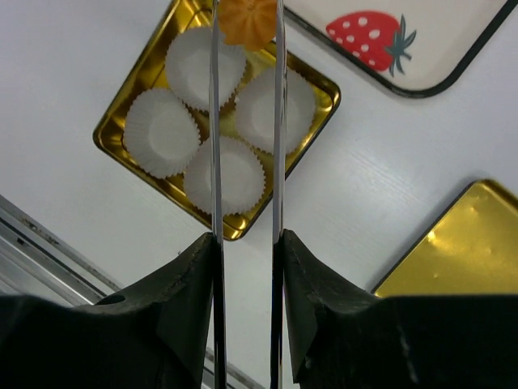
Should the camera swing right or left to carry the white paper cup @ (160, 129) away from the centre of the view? Right.
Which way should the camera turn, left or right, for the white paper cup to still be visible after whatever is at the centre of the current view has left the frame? Left.
